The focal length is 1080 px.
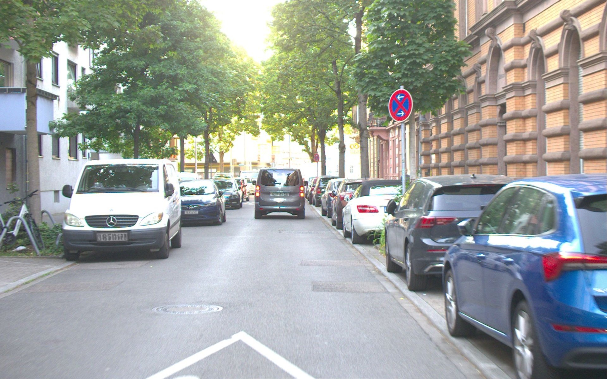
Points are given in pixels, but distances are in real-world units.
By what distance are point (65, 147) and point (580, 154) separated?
907 inches

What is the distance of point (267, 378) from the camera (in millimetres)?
8040

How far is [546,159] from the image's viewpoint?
90.4 feet

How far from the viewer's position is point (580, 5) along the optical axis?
77.6ft

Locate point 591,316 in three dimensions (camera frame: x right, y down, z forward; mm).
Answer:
(1759, 791, 6561)

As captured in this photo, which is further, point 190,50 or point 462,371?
point 190,50

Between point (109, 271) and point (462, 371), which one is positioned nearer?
point (462, 371)

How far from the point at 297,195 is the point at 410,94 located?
19.5 m

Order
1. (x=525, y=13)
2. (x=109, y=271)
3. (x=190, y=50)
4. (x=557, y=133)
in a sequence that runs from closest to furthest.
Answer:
(x=109, y=271)
(x=557, y=133)
(x=525, y=13)
(x=190, y=50)

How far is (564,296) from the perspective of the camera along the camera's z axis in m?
6.74

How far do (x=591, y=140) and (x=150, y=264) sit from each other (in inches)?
430

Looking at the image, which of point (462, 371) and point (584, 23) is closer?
point (462, 371)

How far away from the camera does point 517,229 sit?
323 inches

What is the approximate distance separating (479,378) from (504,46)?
77.7 ft

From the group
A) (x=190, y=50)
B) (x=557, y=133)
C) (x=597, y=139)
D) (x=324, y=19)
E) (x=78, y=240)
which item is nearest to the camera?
(x=78, y=240)

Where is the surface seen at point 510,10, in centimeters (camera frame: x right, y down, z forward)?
(559, -466, 2896)

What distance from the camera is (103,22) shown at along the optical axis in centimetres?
2353

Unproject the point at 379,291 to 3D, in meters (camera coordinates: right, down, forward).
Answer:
(1.01, 1.36, 14.01)

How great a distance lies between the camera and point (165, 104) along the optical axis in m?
34.7

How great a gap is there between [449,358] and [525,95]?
20.4 meters

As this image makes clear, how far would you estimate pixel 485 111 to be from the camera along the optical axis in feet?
117

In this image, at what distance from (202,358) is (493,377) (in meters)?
2.36

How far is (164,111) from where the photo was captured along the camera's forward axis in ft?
111
